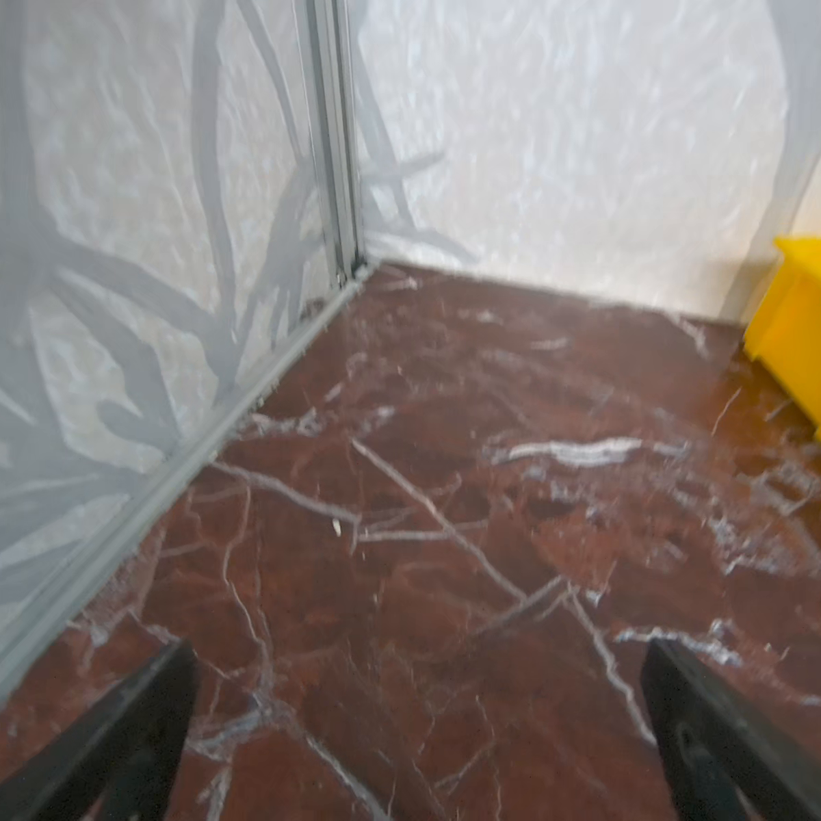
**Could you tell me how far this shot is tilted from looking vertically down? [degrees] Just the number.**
47

